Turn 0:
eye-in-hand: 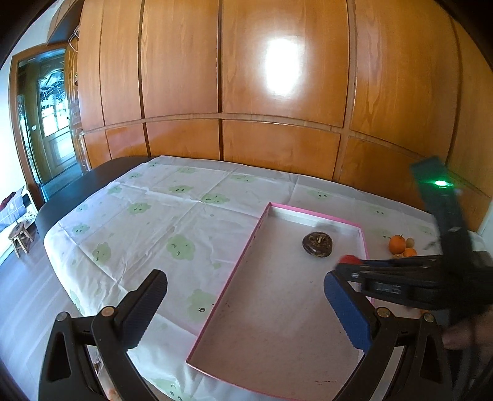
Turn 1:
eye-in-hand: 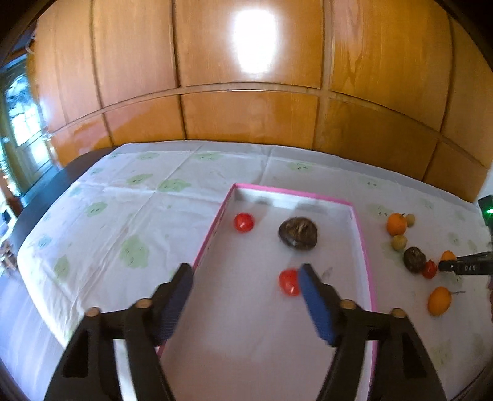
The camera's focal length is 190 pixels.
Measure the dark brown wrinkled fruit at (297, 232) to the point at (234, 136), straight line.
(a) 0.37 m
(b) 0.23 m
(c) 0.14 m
(a) 0.37 m
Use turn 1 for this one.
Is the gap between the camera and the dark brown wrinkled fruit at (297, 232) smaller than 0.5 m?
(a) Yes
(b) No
(a) Yes
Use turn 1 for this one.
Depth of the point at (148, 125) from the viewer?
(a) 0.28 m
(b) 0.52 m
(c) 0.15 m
(b) 0.52 m
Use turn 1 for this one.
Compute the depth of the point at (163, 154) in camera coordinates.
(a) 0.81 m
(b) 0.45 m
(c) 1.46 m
(b) 0.45 m
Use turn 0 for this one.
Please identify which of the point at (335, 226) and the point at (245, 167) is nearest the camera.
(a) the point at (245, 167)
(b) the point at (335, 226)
(b) the point at (335, 226)
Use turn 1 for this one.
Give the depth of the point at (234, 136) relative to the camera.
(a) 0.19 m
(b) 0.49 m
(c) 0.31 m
(b) 0.49 m
